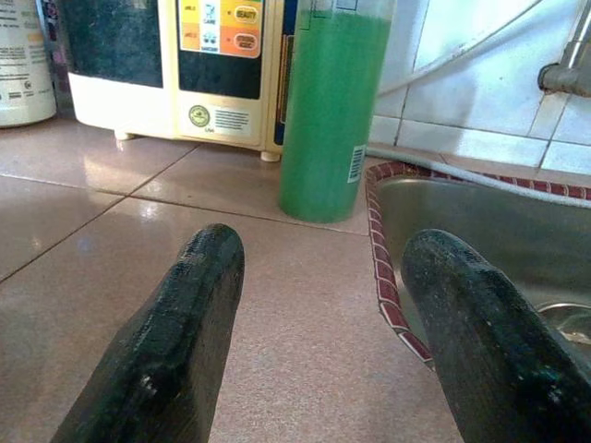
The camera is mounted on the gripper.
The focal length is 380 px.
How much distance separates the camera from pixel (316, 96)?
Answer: 23.4 centimetres from the camera.
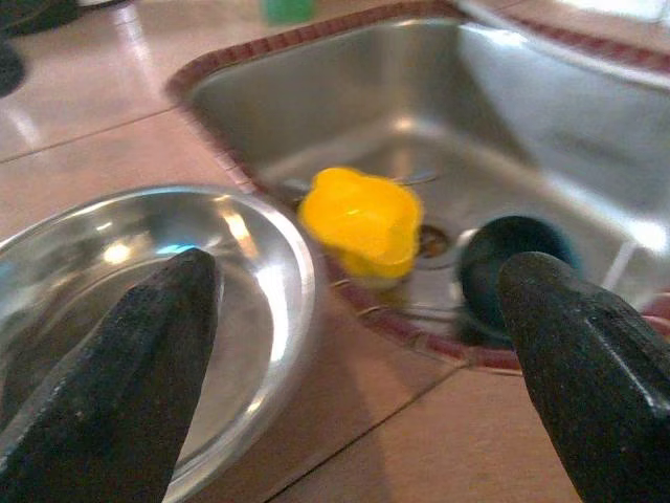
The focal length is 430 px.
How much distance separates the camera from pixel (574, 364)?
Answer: 7.0 centimetres from the camera.
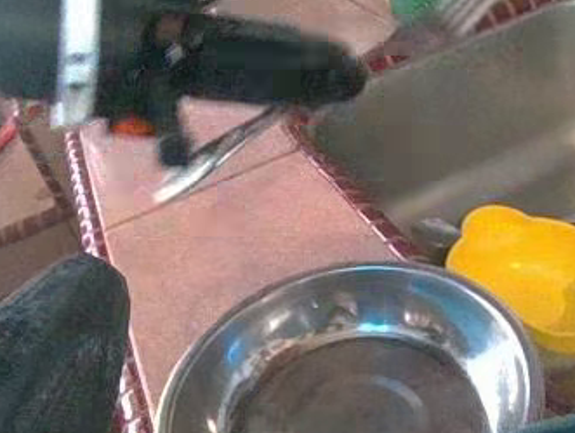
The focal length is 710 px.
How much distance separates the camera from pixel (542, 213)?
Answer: 60.3 centimetres from the camera.
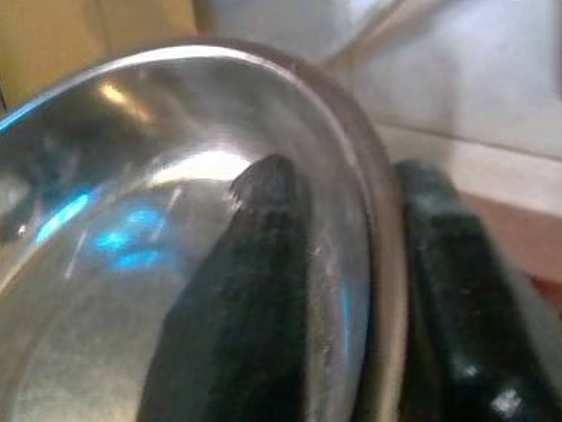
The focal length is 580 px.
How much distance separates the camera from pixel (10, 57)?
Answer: 31.0 centimetres from the camera.
